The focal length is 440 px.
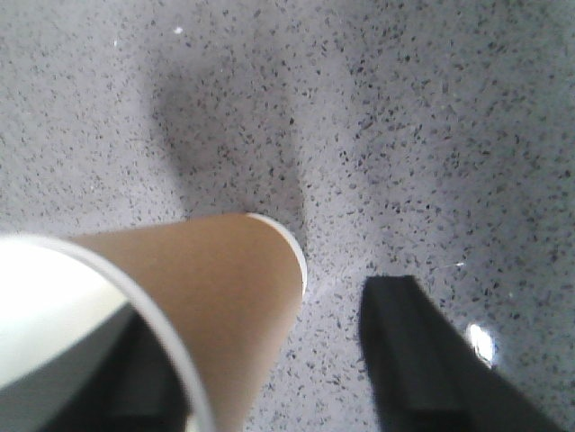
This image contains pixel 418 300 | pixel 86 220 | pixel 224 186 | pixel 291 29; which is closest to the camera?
pixel 418 300

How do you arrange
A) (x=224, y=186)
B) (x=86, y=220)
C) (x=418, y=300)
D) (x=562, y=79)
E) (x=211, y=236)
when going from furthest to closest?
(x=86, y=220) → (x=224, y=186) → (x=562, y=79) → (x=211, y=236) → (x=418, y=300)

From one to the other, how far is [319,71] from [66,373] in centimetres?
16.7

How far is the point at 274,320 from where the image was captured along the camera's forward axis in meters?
0.147

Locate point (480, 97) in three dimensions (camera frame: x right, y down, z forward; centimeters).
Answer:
(7.9, -4.9, 18.4)

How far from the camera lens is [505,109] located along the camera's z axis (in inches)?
7.14

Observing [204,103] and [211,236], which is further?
[204,103]

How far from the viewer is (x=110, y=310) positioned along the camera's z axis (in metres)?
0.156

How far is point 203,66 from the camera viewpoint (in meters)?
0.217

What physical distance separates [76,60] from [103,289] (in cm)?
15.1

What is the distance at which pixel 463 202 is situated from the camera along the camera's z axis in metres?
0.191

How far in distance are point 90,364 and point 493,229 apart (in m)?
0.168

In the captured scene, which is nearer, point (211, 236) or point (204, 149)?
point (211, 236)

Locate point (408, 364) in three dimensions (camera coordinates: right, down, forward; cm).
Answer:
(2.0, 2.5, 7.7)

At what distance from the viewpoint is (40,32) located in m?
0.246

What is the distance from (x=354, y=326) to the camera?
0.215 metres

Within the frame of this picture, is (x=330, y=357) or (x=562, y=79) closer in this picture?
(x=562, y=79)

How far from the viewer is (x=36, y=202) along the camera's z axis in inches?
10.39

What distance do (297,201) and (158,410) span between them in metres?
0.152

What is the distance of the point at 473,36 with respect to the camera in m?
0.182

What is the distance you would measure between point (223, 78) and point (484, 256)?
0.144 metres

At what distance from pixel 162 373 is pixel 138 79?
0.194 meters

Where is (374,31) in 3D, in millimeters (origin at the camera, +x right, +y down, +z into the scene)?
(38, -80, 191)
